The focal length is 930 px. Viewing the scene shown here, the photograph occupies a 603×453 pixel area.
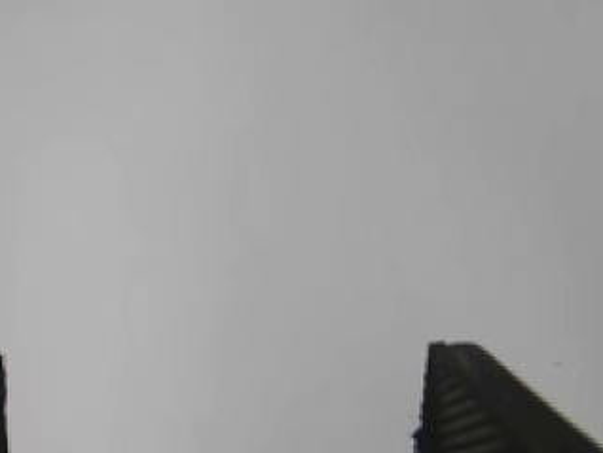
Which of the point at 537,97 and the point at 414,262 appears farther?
the point at 537,97

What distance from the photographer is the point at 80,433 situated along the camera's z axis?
0.36 meters

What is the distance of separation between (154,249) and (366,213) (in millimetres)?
100

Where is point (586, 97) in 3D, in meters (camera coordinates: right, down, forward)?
(0.145, -0.066, 0.490)

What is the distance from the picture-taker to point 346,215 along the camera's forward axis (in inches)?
17.01

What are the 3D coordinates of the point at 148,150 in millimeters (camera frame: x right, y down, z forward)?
(-74, -37, 444)

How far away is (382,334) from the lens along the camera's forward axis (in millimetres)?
397

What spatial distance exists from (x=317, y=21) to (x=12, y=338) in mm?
240

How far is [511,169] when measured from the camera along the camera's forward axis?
45.7 cm

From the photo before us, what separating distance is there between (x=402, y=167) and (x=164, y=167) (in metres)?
0.12

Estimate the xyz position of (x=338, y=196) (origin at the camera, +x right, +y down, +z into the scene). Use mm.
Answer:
(17, -14, 438)

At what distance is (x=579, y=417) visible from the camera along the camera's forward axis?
38.4 centimetres

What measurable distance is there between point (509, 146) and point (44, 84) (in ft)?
0.77

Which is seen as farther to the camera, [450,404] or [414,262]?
[414,262]

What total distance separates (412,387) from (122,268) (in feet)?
0.44

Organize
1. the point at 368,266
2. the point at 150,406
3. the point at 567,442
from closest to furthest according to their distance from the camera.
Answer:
the point at 567,442
the point at 150,406
the point at 368,266

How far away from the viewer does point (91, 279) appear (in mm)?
400

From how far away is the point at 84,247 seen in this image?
1.341 ft

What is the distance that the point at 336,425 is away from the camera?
0.37m

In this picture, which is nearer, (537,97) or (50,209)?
(50,209)

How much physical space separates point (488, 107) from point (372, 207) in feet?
0.30

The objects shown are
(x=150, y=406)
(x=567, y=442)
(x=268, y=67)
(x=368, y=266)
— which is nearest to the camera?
(x=567, y=442)

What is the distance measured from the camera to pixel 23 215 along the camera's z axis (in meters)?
0.42
